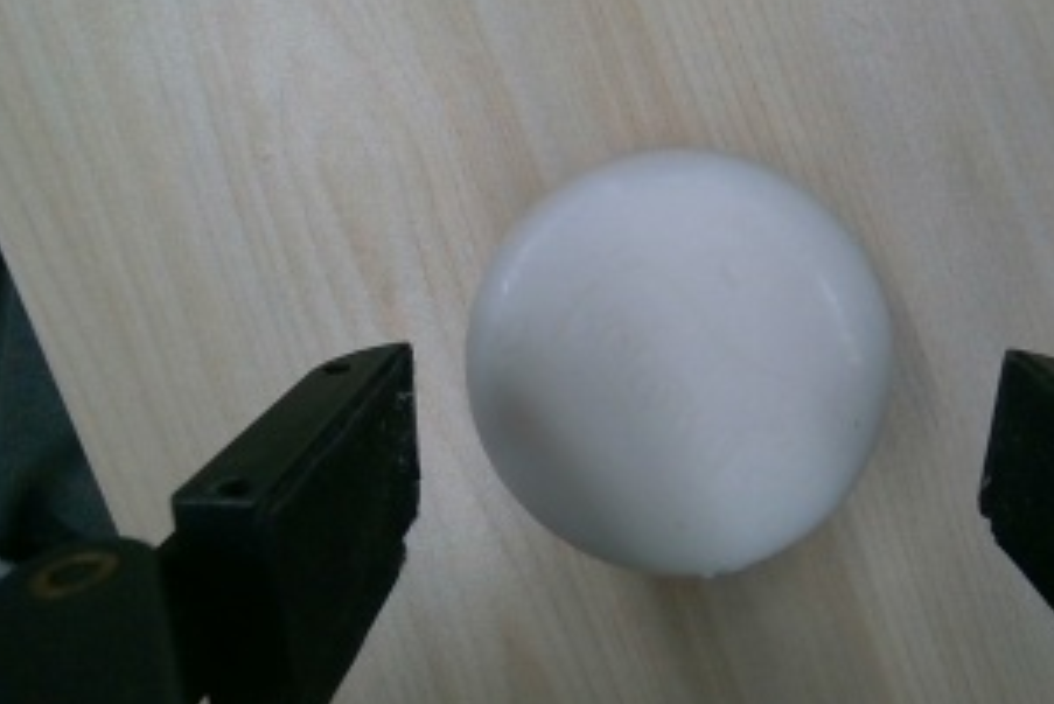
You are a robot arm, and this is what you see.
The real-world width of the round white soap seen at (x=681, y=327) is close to 6.3 cm.
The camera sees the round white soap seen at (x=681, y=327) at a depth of 11.3 cm.
